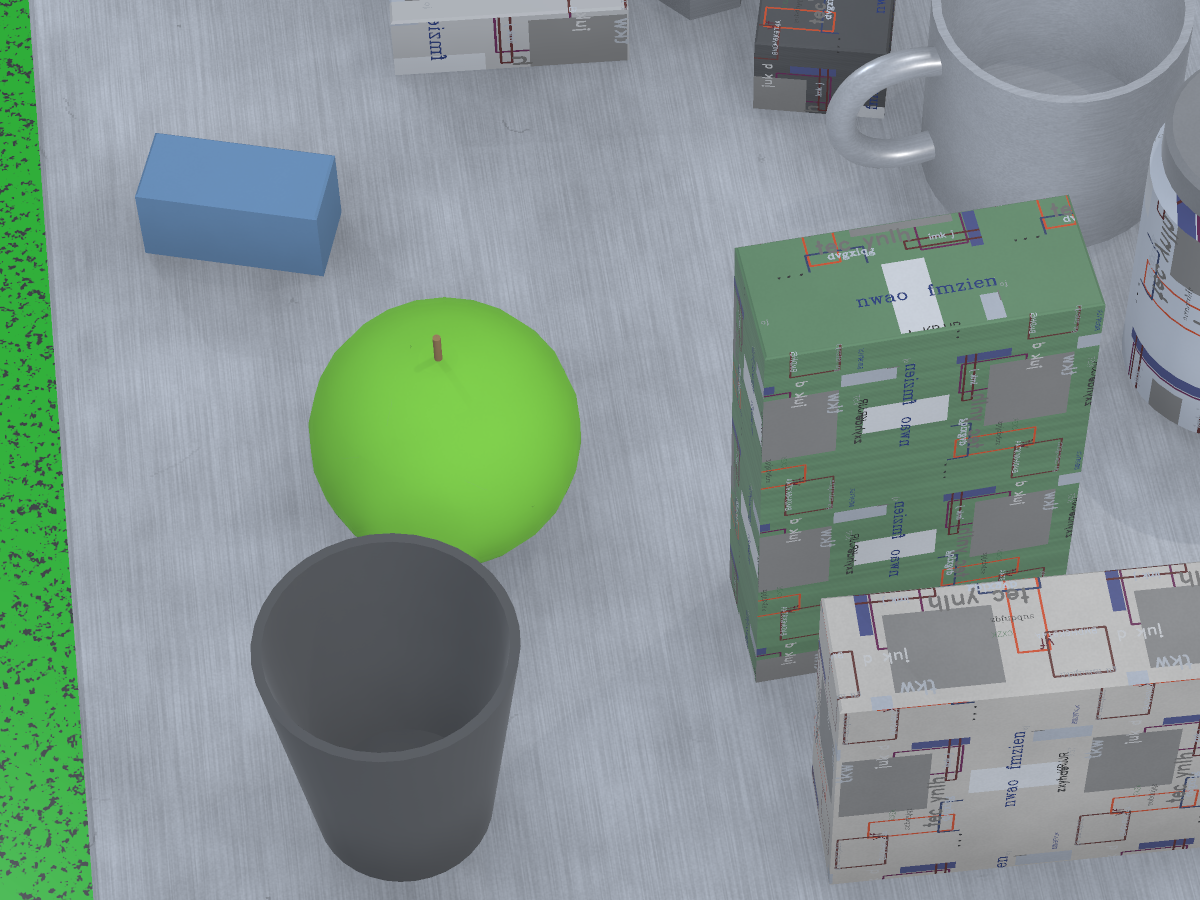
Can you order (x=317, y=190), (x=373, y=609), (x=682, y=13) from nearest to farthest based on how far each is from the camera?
(x=373, y=609), (x=317, y=190), (x=682, y=13)

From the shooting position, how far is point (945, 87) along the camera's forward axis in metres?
1.23

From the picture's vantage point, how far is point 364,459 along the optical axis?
1.14 meters

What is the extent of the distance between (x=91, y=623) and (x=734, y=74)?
0.990ft

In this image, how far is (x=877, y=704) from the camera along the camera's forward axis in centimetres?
104.4

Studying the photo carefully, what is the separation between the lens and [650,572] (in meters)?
1.19

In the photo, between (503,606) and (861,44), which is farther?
(861,44)

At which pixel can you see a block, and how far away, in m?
(239, 204), 1.237 m

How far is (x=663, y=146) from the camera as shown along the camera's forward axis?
128.9cm

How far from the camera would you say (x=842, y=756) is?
1063 mm

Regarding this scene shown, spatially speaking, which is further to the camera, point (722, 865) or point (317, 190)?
point (317, 190)

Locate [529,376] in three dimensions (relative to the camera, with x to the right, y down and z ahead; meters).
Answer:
(-0.021, -0.022, 1.147)

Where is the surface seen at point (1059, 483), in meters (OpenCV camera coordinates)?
(0.134, 0.010, 1.105)

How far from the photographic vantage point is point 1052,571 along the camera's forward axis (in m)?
1.14

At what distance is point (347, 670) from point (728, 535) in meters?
0.14

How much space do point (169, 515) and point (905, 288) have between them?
0.28 meters

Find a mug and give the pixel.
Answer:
[1026, 130]

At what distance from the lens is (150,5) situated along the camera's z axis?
4.365 feet

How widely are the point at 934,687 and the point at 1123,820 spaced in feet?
0.32
